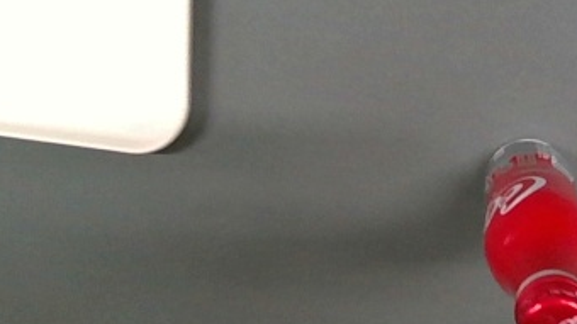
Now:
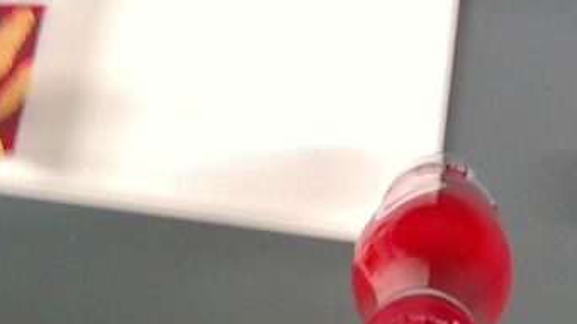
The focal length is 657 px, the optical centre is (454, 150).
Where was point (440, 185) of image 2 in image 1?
moved
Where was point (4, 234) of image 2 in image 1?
out of view
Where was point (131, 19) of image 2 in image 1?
out of view
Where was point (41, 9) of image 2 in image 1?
out of view
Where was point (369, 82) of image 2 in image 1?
out of view
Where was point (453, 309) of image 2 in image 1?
moved
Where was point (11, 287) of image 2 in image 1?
out of view
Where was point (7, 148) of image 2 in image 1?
out of view
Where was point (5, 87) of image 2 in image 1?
out of view
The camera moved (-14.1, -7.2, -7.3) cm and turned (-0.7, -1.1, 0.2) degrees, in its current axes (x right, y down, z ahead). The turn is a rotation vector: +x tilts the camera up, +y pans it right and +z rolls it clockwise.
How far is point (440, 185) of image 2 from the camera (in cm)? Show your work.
In image 1: it moved, so can't triangulate
Depth ≈ 21.6 cm
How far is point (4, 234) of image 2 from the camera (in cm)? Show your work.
In image 1: out of view, so can't triangulate
Depth ≈ 50.0 cm
